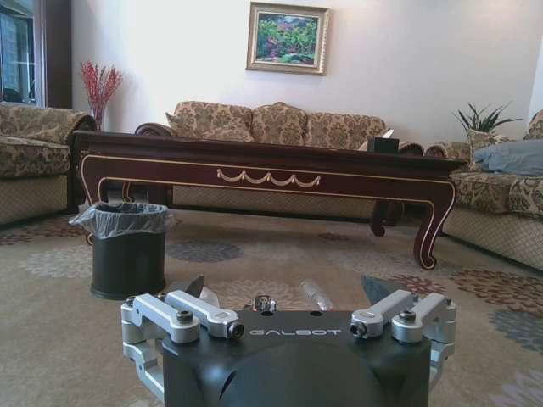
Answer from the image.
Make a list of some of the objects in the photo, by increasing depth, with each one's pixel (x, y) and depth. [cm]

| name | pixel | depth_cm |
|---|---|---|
| black trash can | [129, 239] | 95.4 |
| clear plastic bottle | [310, 287] | 105.0 |
| dark wooden coffee table | [105, 158] | 144.7 |
| floral cushion | [526, 192] | 150.9 |
| floral cushion | [19, 157] | 155.2 |
| black tissue box | [375, 144] | 160.5 |
| floral sofa | [37, 172] | 170.7 |
| floral sofa | [497, 213] | 172.6 |
| floral cushion | [486, 192] | 176.7 |
| blue pillow | [524, 157] | 183.3 |
| floral cushion | [49, 125] | 200.2 |
| floral cushion | [478, 140] | 219.9 |
| floral cushion | [535, 127] | 226.8 |
| floral cushion | [234, 131] | 301.9 |
| floral cushion | [201, 117] | 314.2 |
| floral cushion | [324, 130] | 314.6 |
| floral cushion | [277, 123] | 316.6 |
| floral sofa | [280, 122] | 316.8 |
| red branches in vase | [100, 83] | 328.9 |
| framed painting | [282, 38] | 334.1 |

